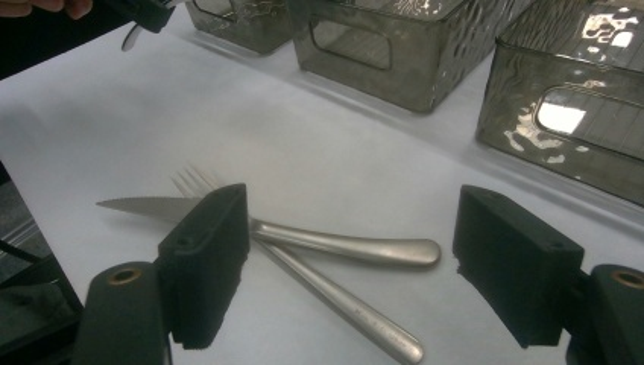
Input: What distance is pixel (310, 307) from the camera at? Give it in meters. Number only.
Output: 0.182
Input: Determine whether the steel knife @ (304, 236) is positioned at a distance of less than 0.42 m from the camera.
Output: yes
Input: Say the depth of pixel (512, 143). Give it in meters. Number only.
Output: 0.217
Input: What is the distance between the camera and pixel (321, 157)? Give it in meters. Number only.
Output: 0.255
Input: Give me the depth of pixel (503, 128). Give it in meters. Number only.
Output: 0.215
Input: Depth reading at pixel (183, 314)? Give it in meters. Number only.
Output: 0.067
